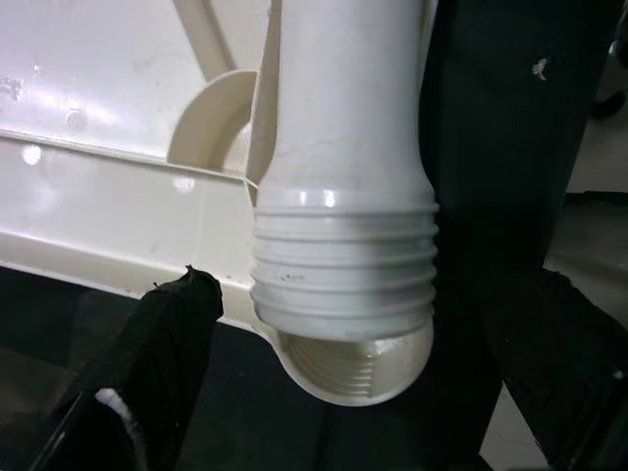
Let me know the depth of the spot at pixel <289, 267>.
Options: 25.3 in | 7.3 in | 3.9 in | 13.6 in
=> 3.9 in
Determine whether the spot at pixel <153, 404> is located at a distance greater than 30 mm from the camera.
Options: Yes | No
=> Yes
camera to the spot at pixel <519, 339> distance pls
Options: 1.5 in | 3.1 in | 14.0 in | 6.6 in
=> 3.1 in
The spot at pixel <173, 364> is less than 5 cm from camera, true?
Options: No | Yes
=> No
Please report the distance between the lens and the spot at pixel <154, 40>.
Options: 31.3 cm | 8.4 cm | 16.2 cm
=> 16.2 cm
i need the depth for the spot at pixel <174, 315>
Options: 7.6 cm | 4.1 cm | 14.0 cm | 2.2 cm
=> 7.6 cm
